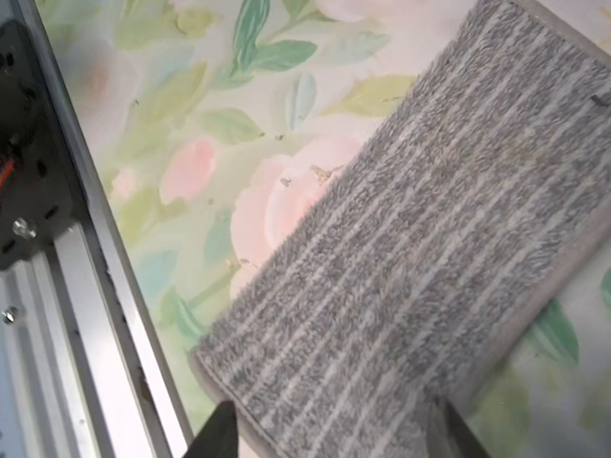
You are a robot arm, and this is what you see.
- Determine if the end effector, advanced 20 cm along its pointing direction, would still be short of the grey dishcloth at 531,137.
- Nope.
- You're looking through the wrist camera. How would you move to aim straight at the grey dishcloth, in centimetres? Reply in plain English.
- Needs 10.1 cm to the right and 1.7 cm up to point at the grey dishcloth.
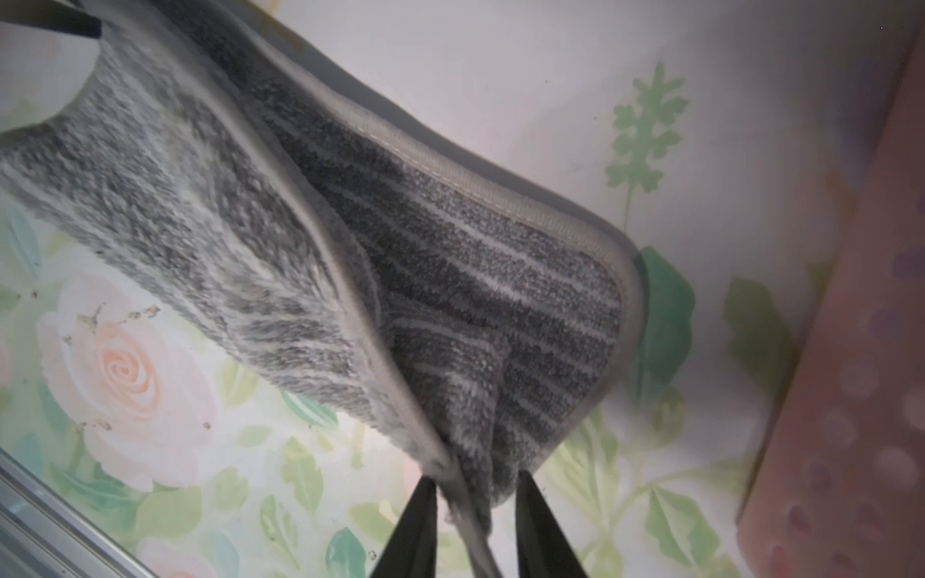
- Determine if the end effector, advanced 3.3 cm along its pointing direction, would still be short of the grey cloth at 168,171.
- Yep.
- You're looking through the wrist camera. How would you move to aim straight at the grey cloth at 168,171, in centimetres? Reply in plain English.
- Needs 10.2 cm to the left and 7.5 cm up to point at the grey cloth at 168,171.
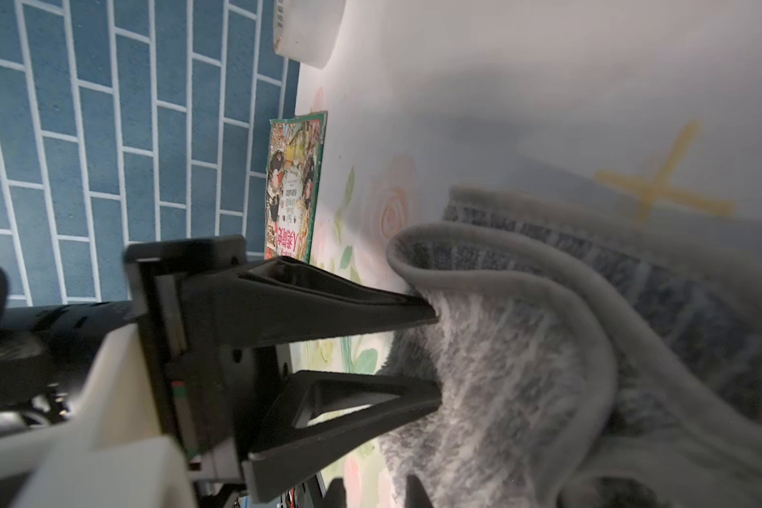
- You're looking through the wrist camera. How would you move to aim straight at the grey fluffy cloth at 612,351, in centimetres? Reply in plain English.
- Needs 6.1 cm to the right and 4.1 cm up to point at the grey fluffy cloth.
